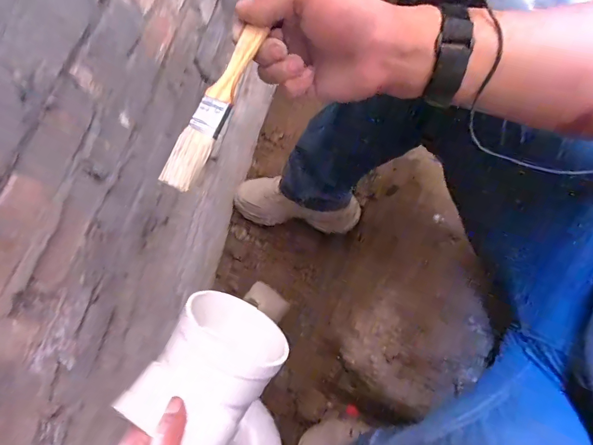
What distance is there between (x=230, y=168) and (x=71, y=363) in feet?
1.56

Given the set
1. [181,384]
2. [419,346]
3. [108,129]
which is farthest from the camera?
[419,346]

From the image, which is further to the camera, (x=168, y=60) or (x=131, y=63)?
(x=168, y=60)

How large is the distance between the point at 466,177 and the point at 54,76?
44.0 centimetres

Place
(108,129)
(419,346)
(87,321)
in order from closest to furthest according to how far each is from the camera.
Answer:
(108,129)
(87,321)
(419,346)

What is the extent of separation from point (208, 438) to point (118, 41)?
41.1cm

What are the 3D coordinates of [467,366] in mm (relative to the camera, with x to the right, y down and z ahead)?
(257, 216, 569)

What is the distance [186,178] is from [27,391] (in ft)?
1.01

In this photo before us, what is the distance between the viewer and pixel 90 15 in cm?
35.6

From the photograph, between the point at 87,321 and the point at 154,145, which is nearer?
the point at 87,321

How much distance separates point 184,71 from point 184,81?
1.5 centimetres

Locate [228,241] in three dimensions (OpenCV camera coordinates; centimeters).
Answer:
(-15.0, 4.1, 83.3)

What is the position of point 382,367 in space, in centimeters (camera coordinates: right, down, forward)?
(13.6, 22.9, 60.0)

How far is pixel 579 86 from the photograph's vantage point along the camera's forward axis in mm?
281

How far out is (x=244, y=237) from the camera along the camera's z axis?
2.741ft

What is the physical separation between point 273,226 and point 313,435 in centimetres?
41.8

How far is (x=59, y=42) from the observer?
12.67 inches

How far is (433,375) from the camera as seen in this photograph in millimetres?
582

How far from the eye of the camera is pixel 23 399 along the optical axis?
384mm

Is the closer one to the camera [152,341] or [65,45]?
[65,45]

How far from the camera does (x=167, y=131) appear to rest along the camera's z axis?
0.54m

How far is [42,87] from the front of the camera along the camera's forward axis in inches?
12.34

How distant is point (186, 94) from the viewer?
1.882 ft
